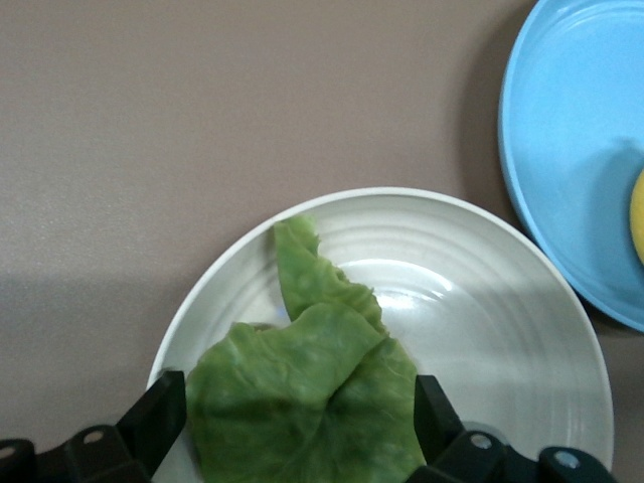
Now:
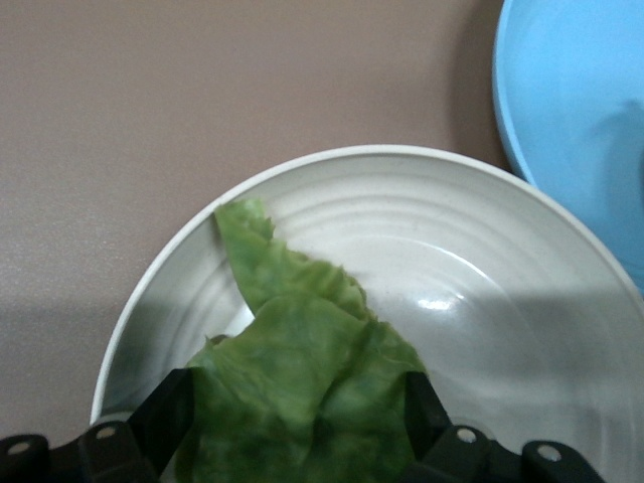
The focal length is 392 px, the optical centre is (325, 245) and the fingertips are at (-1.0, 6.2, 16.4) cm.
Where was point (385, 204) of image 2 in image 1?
[402, 234]
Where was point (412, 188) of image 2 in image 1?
[425, 223]
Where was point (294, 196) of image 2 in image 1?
[328, 220]
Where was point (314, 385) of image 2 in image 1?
[332, 381]
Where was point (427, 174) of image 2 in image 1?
[440, 213]
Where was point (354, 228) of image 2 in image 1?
[373, 251]
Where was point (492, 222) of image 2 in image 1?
[488, 258]
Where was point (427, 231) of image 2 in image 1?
[432, 260]
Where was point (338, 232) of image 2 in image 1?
[359, 253]
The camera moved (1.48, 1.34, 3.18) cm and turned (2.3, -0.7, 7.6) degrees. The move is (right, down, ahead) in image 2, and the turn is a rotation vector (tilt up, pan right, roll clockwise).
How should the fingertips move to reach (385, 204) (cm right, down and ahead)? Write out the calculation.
Same point in image 1: (402, 234)
Lens distortion: small
Corrected for the turn = (402, 234) rotated by (-2.3, 0.7, -7.6) degrees = (406, 239)
Shift in y = 239 - 204 = 35 px
Pixels from centre = 239 - 245 = -6 px
Depth = (focal length × move down - pixels from centre × move ahead) / shift = (392 × 1.34 - (-6) × 3.18) / 35 = (525.28 - (-19.08)) / 35 = 544.36 / 35 = 15.6 cm
Right of the camera = (x - centre x) × depth / focal length = (385 - 325) × 15.6 / 392 = 2.4 cm
Down from the camera = (y - centre y) × depth / focal length = (204 - 245) × 15.6 / 392 = -1.6 cm
Offset = (right, down, depth) - fingertips = (2.4, -1.6, 15.6) - (-1.0, 6.2, 16.4) = (3.4, -7.8, -0.8) cm
Would closing now pinch that exact spot? no
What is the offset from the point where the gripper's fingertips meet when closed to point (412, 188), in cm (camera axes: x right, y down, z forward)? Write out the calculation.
Same point in image 1: (425, 223)
Lens distortion: small
Corrected for the turn = (425, 223) rotated by (-2.3, 0.7, -7.6) degrees = (427, 225)
Shift in y = 225 - 188 = 37 px
Pixels from centre = 225 - 245 = -20 px
Depth = (focal length × move down - pixels from centre × move ahead) / shift = (392 × 1.34 - (-20) × 3.18) / 37 = (525.28 - (-63.6)) / 37 = 588.88 / 37 = 15.9 cm
Right of the camera = (x - centre x) × depth / focal length = (412 - 325) × 15.9 / 392 = 3.5 cm
Down from the camera = (y - centre y) × depth / focal length = (188 - 245) × 15.9 / 392 = -2.3 cm
Offset = (right, down, depth) - fingertips = (3.5, -2.3, 15.9) - (-1.0, 6.2, 16.4) = (4.5, -8.5, -0.5) cm
Would closing now pinch that exact spot? no
